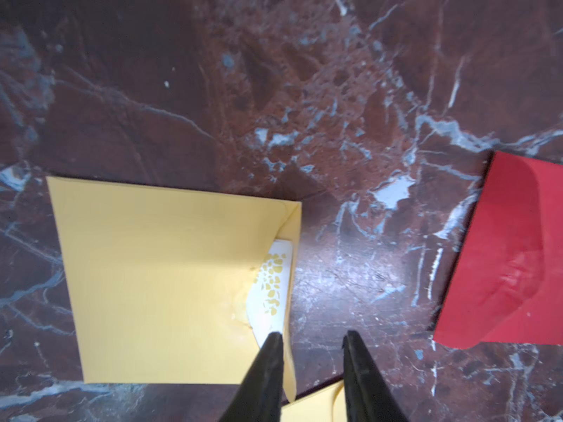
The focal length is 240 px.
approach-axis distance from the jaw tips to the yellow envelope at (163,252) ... 3.4 cm
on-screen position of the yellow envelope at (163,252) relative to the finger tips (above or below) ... above
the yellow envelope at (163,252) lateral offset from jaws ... left: 7.5 cm
